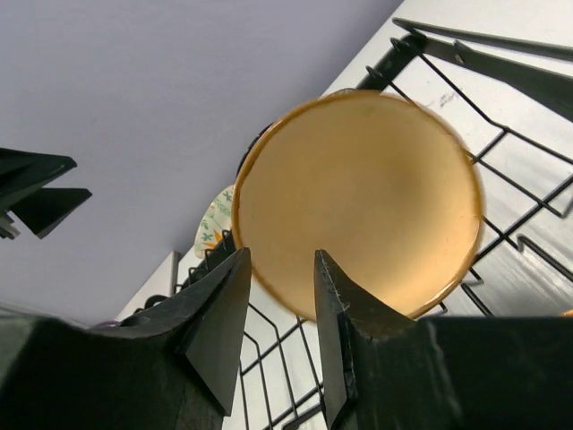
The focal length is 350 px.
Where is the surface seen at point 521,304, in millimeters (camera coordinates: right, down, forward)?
(144, 58, 222)

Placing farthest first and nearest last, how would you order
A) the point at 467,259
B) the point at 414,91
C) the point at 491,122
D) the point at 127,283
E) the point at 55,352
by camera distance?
the point at 127,283 → the point at 414,91 → the point at 491,122 → the point at 467,259 → the point at 55,352

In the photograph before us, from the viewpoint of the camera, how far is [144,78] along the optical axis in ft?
1.839

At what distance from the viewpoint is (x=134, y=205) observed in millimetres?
682

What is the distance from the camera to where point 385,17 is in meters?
0.577

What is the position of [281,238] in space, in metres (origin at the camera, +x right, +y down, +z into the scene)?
(-0.007, 0.014, 0.191)

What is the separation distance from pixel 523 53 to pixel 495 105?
0.048 meters

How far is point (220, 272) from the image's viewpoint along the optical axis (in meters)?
0.112

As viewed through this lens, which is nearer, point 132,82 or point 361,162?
point 361,162

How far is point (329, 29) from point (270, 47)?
10.0 cm

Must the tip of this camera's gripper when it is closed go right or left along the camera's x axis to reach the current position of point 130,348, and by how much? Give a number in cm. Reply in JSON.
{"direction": "left", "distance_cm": 1.7}

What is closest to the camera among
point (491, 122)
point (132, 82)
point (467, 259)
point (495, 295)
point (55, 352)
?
point (55, 352)

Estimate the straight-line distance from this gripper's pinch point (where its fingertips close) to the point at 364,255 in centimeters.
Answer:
6.3

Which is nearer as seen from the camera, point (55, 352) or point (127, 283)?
point (55, 352)

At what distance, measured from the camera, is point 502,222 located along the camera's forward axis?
256mm

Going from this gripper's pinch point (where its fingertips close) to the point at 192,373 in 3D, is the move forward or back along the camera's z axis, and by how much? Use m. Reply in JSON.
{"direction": "back", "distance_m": 0.077}

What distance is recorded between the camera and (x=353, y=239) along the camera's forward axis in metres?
0.196

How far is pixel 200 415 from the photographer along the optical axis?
7.9 centimetres

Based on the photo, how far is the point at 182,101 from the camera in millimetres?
591

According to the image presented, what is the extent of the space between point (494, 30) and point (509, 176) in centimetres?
18.2

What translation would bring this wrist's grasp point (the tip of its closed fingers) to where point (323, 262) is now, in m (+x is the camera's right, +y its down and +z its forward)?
(0.016, -0.001, -0.024)

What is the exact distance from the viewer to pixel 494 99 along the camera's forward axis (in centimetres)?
31.3

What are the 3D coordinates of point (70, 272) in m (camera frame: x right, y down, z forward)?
(-0.472, 0.126, 0.737)

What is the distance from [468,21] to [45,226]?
548 millimetres

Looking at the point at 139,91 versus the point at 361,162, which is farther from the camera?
the point at 139,91

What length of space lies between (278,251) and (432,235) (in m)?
0.081

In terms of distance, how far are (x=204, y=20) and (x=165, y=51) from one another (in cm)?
7.8
